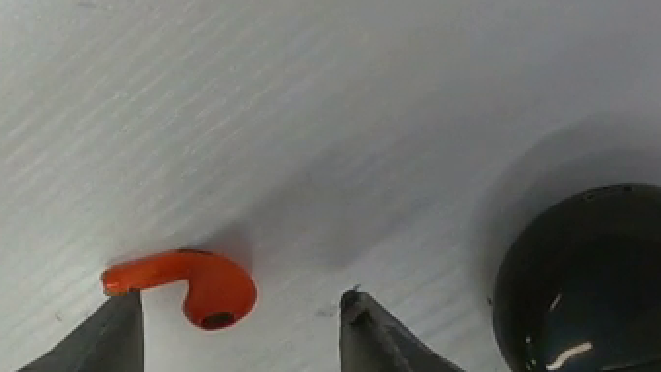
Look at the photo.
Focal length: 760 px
Were the glossy black round puck swapped with the small red stemmed plastic earbud at pixel 221,283, would the glossy black round puck move toward the right side of the frame?
no
Which way should the small red stemmed plastic earbud at pixel 221,283 be pushed to move it toward the middle of the photo, left or right?
right
To close the horizontal gap between the glossy black round puck and the gripper by moving only the glossy black round puck, should it be shifted left or right?
left
